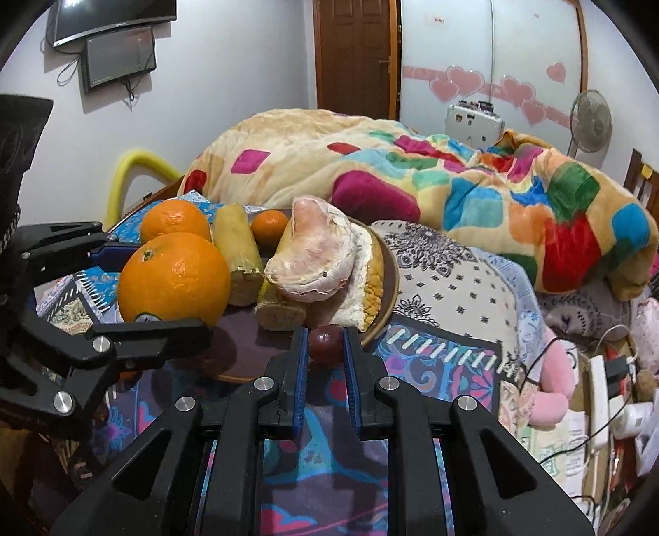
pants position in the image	no pants in view
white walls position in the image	(246, 83)
